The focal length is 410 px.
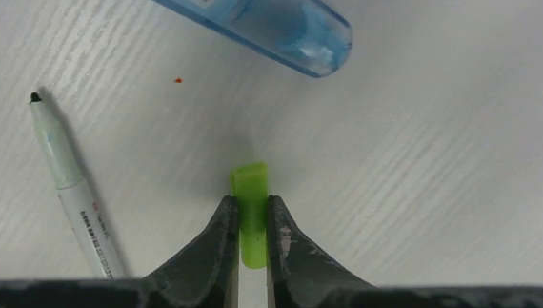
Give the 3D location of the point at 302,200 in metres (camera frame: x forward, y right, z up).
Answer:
(0.159, 0.012, -0.018)

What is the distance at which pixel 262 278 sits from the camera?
0.171m

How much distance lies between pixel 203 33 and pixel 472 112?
10.2cm

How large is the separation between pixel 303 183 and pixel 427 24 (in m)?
0.070

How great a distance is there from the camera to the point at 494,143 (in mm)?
161

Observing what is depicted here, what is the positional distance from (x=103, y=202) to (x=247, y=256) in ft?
0.184

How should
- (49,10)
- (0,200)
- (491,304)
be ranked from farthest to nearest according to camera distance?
(0,200)
(49,10)
(491,304)

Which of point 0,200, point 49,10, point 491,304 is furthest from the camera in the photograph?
point 0,200

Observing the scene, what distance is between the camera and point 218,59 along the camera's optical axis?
0.133 m

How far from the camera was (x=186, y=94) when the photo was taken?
0.445 ft

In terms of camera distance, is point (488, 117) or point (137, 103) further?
point (488, 117)

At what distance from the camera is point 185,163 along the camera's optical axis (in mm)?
145

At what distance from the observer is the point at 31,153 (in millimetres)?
135

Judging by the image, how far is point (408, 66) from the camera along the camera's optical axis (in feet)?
0.471

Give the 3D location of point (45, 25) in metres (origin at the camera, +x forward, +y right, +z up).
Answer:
(0.120, -0.068, 0.039)

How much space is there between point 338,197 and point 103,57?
0.320 feet

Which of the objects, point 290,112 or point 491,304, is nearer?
point 491,304

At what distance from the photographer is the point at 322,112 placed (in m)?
0.145

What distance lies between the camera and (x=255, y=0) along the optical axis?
11.7cm

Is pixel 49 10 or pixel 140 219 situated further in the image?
pixel 140 219

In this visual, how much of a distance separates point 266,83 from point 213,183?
1.62 inches

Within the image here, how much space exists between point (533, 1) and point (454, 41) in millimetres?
29

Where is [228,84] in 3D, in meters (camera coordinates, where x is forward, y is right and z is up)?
(0.136, -0.015, 0.023)
